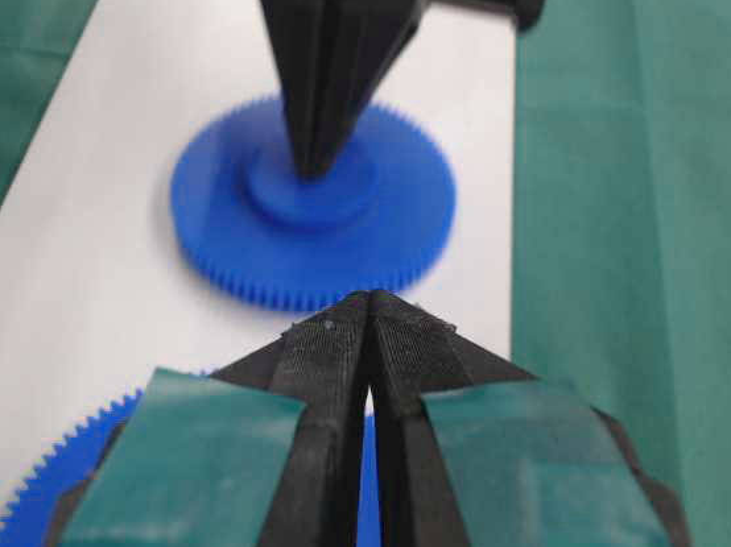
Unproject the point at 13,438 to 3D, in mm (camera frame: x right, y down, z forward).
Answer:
(-122, 57, 286)

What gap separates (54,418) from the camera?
0.958 feet

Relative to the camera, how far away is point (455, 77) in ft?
1.377

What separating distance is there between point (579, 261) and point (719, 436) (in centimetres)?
9.0

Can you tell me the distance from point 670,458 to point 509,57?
224mm

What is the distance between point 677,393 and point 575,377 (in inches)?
1.46

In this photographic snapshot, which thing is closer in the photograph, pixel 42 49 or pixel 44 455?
pixel 44 455

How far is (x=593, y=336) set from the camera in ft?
1.094

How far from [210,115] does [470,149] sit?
0.121m

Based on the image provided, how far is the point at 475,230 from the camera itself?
14.38 inches

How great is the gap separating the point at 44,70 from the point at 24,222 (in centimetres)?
7.5

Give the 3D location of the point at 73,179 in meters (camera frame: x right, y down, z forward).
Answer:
(-0.124, -0.040, 0.354)

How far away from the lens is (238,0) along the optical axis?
41.4 cm

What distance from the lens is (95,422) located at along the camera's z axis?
0.275m

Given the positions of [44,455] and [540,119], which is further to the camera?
[540,119]

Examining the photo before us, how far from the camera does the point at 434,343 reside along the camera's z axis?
0.118 m

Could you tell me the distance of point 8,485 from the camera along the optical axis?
0.275 m

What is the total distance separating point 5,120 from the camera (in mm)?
353

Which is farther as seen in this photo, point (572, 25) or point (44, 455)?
point (572, 25)

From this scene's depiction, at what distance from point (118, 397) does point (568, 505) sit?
0.828 feet

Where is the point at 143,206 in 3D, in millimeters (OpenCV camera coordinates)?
(-94, -28, 353)
